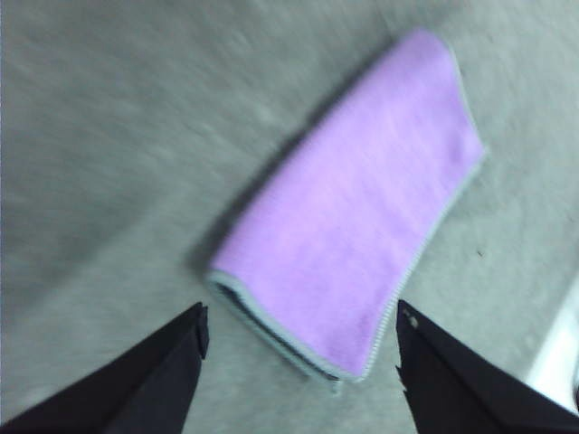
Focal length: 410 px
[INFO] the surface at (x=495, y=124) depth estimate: 0.370 m.
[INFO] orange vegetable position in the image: Not in frame.
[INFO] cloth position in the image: (x=362, y=216)
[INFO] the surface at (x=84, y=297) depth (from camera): 0.204 m.
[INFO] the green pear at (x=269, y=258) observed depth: Not in the image.
